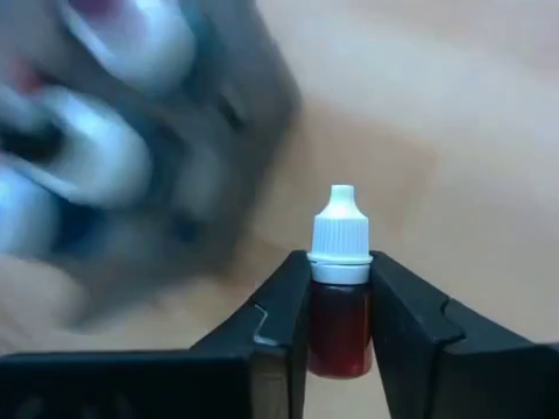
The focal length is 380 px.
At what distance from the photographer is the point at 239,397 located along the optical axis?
36 mm

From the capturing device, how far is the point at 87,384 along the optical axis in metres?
0.04

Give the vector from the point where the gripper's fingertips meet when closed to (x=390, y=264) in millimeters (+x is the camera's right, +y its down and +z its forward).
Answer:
(9, -4, -13)

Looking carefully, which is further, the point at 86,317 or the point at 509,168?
the point at 86,317

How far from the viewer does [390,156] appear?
17.3 centimetres

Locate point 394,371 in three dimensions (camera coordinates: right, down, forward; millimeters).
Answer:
(25, 36, 82)

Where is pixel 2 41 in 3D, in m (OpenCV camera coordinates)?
(-0.171, -0.105, 0.247)

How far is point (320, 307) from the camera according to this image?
0.09 m

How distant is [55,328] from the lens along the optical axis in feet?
0.80

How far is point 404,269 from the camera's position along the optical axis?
0.300 feet

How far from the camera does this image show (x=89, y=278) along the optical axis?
0.763 ft

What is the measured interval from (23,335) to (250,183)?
184 millimetres

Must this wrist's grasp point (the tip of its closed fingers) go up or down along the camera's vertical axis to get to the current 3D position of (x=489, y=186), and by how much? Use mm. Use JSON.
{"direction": "up", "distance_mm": 28}

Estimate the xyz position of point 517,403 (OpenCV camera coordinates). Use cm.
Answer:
(2.7, 2.2, 4.1)

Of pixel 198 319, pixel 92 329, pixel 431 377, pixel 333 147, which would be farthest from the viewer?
pixel 92 329

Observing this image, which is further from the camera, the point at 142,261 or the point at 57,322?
the point at 57,322

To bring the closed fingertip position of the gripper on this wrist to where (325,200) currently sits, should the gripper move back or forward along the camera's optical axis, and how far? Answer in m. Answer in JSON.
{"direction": "forward", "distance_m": 0.076}

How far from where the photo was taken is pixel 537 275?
147 millimetres

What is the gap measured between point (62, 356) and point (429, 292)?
67 mm

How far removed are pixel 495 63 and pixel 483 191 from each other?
0.186 ft

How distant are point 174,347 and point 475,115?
19.1 cm

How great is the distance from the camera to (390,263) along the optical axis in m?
0.10

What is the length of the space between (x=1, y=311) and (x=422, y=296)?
28.7cm

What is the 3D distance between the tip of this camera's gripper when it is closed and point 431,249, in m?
0.07

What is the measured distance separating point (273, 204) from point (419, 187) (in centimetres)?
7.2

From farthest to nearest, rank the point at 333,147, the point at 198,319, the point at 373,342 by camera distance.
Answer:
the point at 198,319, the point at 333,147, the point at 373,342

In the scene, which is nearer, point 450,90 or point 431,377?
point 431,377
